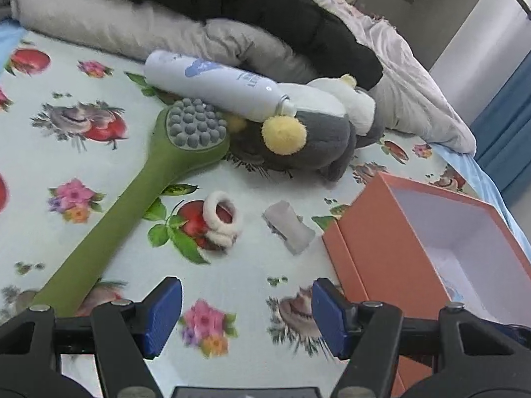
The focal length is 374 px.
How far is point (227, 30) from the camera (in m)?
0.619
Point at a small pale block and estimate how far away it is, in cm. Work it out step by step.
Pixel: (291, 227)
Opposite edges: (269, 205), (308, 247)
Size in pixels = √((308 − 269)² + (247 − 205)²) = 57 px
Real size ≈ 7.0 cm
Depth = focal length × real size ÷ size in pixels = 374 × 7.0 ÷ 57 = 45.9 cm
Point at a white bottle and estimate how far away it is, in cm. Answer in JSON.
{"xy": [213, 84], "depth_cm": 47.5}
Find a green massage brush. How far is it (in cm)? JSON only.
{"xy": [144, 195], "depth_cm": 37.4}
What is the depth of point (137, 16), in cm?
59.2
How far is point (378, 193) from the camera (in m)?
0.408
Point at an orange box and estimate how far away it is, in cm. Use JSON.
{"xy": [377, 255], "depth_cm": 39.5}
